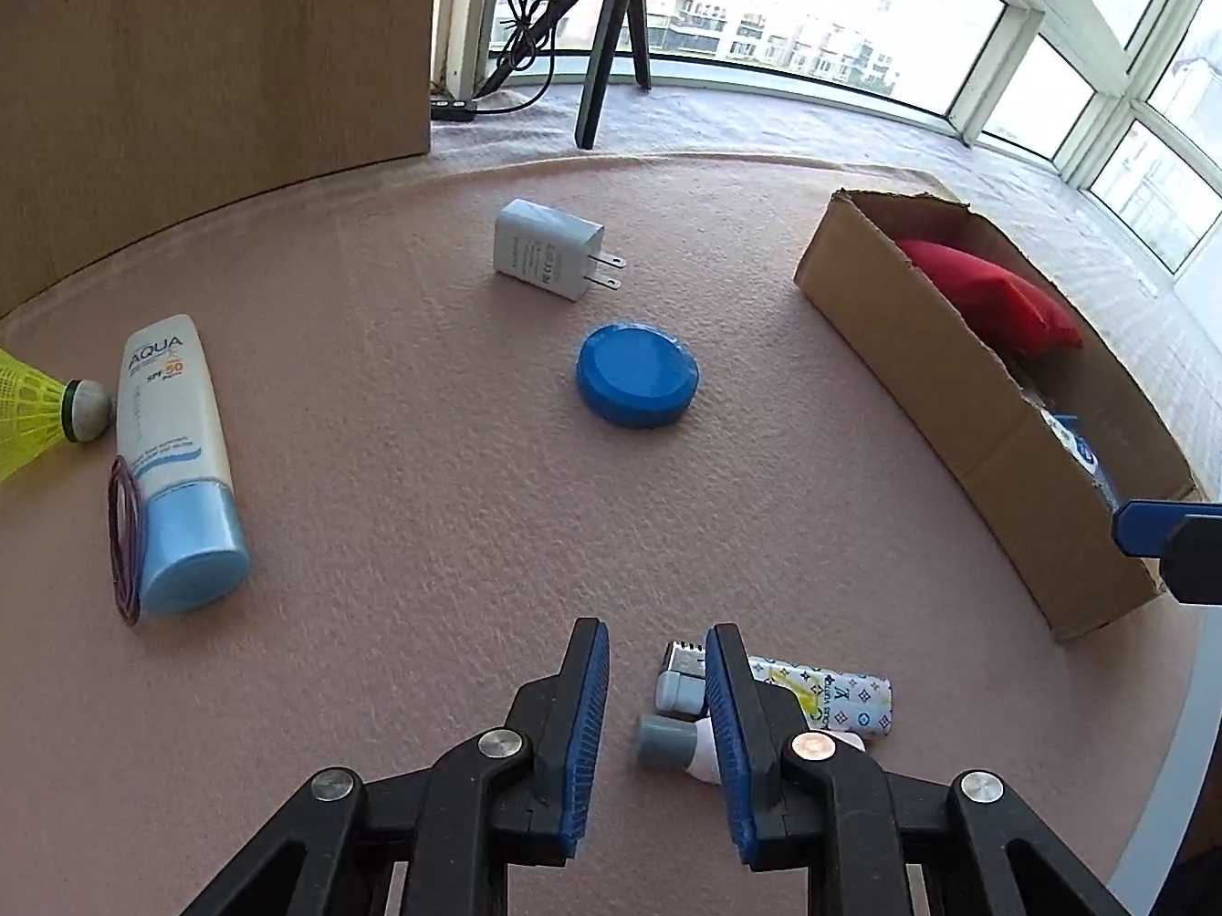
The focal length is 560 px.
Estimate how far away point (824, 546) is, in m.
0.213
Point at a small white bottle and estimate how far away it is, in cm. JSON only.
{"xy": [665, 742], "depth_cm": 14.6}
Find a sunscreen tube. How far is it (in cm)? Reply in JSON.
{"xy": [174, 441], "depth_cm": 13.8}
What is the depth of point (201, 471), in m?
0.140
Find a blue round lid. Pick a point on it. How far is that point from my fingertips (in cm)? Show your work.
Where the fingertips would meet: pixel (656, 635), depth ~ 13.1 cm
Blue round lid: pixel (635, 375), depth ~ 21.9 cm
Ahead = object depth - fingertip depth = 21.9 - 13.1 = 8.8 cm
Right of the fingertips ~ -0.8 cm
Down from the fingertips ~ -8.0 cm
Straight-line distance = sqrt(ahead**2 + right**2 + down**2) = sqrt(8.8**2 + (-0.8)**2 + (-8.0)**2) = 11.9 cm
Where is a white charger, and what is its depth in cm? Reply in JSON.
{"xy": [544, 247], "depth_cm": 23.2}
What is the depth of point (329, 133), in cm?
25.9
